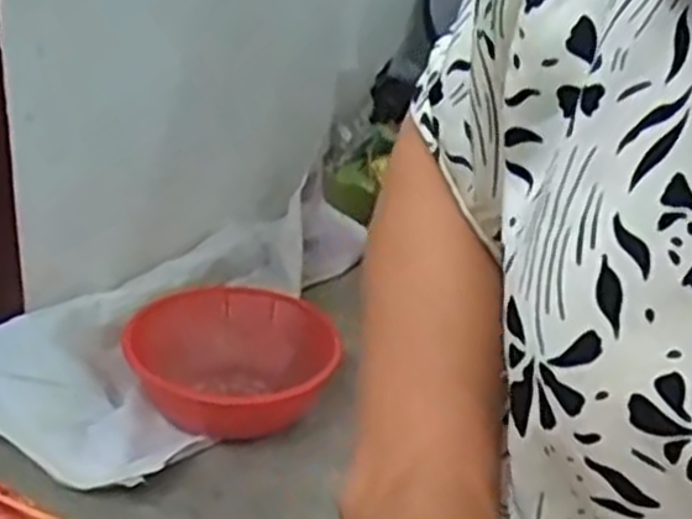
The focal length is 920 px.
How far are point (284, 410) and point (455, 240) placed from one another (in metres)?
1.234

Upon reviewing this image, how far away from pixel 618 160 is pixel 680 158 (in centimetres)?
1.9

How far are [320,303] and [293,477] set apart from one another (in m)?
0.580

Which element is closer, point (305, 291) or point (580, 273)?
point (580, 273)

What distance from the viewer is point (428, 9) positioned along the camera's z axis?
9.076 ft

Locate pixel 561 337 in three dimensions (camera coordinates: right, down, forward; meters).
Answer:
(0.055, 0.020, 0.237)

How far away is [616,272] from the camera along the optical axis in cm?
22.7

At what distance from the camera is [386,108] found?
2.686 m

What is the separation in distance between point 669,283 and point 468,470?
0.103 m

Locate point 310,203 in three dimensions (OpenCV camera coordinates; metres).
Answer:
(-0.084, -0.133, 2.186)

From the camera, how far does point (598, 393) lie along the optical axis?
0.749 ft

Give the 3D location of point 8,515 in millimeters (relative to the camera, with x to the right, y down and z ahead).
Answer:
(-131, 99, 354)

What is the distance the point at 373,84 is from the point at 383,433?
2.402m

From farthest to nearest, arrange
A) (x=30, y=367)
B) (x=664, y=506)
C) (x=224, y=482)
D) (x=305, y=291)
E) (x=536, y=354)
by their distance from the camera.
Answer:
(x=305, y=291)
(x=30, y=367)
(x=224, y=482)
(x=536, y=354)
(x=664, y=506)

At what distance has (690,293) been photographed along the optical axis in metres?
0.212

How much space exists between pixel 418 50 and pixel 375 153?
1.692 feet

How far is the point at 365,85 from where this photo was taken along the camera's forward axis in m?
2.625

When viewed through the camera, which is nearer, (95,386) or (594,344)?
(594,344)

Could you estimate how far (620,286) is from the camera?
22.5cm

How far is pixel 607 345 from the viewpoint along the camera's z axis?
0.226m

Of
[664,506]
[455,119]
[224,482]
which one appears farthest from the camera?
[224,482]

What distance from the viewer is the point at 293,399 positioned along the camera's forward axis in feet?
5.048

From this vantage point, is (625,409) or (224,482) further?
(224,482)
